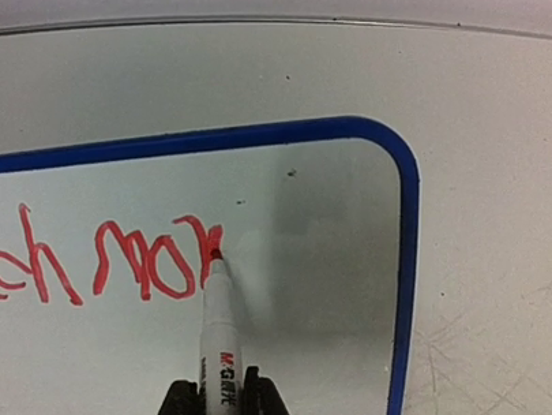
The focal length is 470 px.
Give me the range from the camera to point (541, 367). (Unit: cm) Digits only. 26.7
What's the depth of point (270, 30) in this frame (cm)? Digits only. 49.5
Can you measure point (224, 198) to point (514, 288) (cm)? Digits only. 25.4
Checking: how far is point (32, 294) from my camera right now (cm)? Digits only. 15.2
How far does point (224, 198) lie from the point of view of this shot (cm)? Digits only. 13.8
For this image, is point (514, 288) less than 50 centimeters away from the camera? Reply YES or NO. YES
